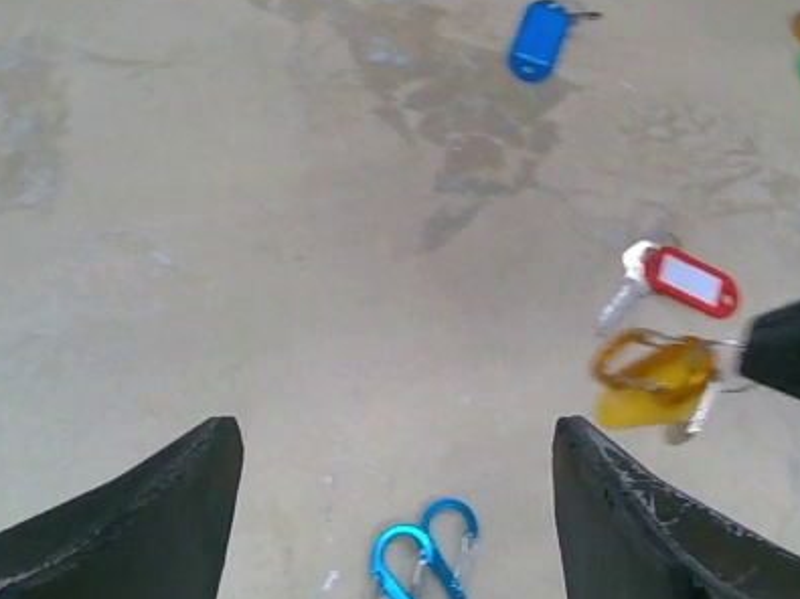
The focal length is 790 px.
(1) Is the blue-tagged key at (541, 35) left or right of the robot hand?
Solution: Right.
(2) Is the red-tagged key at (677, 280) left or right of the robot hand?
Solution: Right.
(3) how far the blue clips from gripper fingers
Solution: Roughly 6.6 inches.
